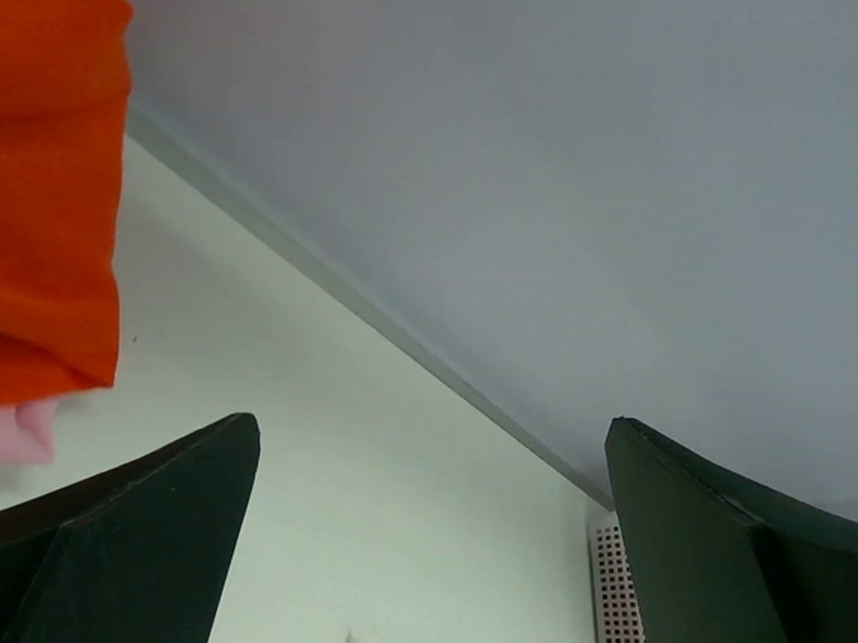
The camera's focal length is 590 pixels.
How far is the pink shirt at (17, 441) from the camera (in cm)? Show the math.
Actual size ≈ 2.7 cm
Endpoints: (17, 406), (17, 465)
Size in the image = 465 − 406 = 59 px
Distance = focal length × actual size ÷ size in the image = 590 × 2.7 ÷ 59 = 27.0 cm
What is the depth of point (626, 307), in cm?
53.5
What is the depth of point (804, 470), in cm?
79.3
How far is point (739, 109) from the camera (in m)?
0.36
